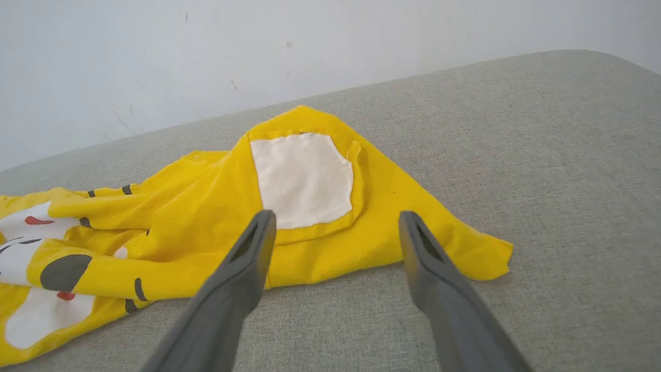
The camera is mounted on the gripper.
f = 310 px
- Depth reading at the yellow T-shirt seen at (190,206)? Answer in centimetres. Roughly is fine.
- 20 cm
- Is point (456,158) at less than 10 cm from the camera? Yes or no?
- no
- Check which of point (242,38) and point (45,362) is farther from the camera.
- point (242,38)
- Report the depth value at point (587,191). Answer in centimetres. Roughly is fine.
- 20 cm
- For this image, determine the depth of point (92,297). Answer in centimetres. Roughly is fine.
- 21 cm
